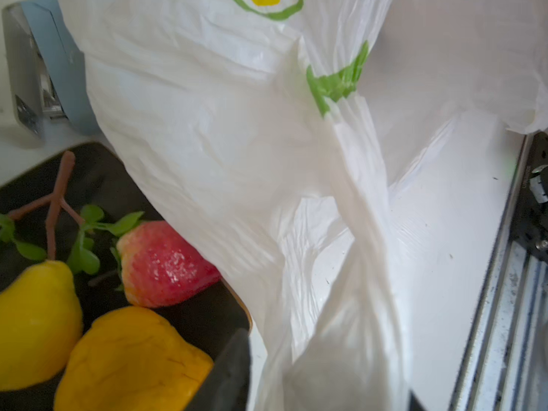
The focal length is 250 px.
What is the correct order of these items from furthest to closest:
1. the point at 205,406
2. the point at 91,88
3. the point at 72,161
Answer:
the point at 72,161 > the point at 91,88 > the point at 205,406

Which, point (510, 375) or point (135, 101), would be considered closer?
point (135, 101)

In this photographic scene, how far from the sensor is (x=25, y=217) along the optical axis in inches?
8.14

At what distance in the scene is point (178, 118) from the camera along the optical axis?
5.10 inches

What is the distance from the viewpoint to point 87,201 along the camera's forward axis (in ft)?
0.712

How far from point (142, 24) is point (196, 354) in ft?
0.591

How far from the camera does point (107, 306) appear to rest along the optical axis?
191 millimetres

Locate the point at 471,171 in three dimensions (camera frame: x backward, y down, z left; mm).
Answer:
(-306, -43, -269)

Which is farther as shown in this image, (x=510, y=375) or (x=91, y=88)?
(x=510, y=375)

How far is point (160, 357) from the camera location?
0.526 feet

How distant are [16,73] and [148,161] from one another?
0.172m

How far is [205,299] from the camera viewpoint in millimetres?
203

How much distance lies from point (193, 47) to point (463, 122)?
38.2 cm

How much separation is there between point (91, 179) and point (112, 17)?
0.453ft

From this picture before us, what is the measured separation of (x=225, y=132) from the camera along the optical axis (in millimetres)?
128

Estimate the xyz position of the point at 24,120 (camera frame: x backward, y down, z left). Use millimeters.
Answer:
(-219, -62, 190)

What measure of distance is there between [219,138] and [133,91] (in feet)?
0.148

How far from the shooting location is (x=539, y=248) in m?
0.277

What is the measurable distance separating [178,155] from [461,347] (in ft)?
1.032

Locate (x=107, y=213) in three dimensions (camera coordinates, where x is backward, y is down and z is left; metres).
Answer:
(-0.217, 0.006, 0.130)

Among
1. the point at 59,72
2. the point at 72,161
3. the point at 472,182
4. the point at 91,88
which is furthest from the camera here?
the point at 472,182

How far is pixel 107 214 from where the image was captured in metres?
0.217

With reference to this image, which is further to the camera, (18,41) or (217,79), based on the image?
(18,41)
